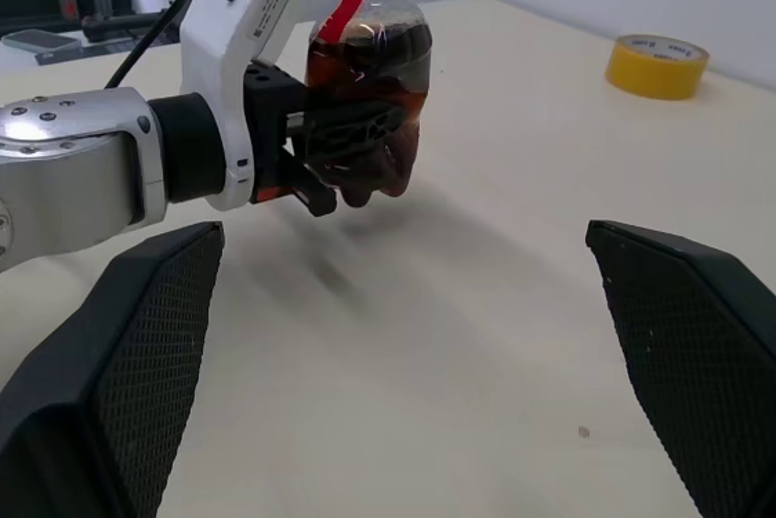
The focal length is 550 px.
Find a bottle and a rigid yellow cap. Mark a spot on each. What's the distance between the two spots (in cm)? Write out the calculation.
Bottle: at (372, 47), depth ≈ 28.2 cm
Rigid yellow cap: at (656, 68), depth ≈ 55.7 cm
Difference in the image plane ≈ 30.9 cm
Depth difference = 55.7 - 28.2 = 27.5 cm
Straight-line distance = √(difference in the image plane² + depth difference²) = √(30.9² + 27.5²) = 41.4 cm
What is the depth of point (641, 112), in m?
0.54
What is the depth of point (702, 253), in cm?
7.8
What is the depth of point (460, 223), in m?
0.37
